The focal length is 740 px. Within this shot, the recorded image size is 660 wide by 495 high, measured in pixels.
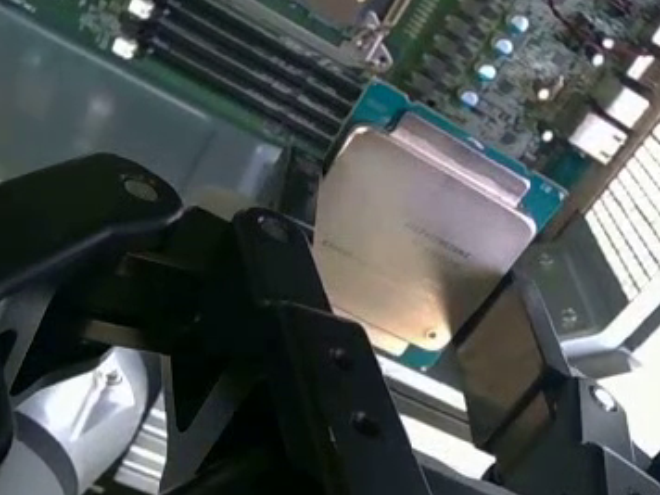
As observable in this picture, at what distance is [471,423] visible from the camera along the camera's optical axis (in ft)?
0.45

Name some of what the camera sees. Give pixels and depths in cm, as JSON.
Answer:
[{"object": "cpu", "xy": [419, 236], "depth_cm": 13.9}]

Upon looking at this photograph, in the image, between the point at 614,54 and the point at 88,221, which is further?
the point at 614,54

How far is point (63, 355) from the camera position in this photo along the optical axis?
9.7cm

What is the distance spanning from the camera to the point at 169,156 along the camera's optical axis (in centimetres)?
31.5

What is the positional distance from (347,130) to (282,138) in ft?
0.80

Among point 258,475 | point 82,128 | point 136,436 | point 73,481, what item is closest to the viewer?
point 258,475

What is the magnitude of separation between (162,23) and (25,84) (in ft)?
0.24

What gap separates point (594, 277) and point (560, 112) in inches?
3.68

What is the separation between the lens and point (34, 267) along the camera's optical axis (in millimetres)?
82

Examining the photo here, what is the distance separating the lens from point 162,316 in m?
0.10

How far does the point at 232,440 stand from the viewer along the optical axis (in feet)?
0.30

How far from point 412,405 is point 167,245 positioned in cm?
17.4

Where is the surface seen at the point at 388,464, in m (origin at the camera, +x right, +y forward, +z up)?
(0.006, 0.073, -0.022)

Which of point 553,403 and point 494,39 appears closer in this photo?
point 553,403

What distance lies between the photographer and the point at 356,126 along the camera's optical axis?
0.431 ft

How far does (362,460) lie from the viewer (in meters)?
0.07

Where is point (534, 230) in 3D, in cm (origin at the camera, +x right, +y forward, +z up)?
(3.9, 13.8, 0.3)
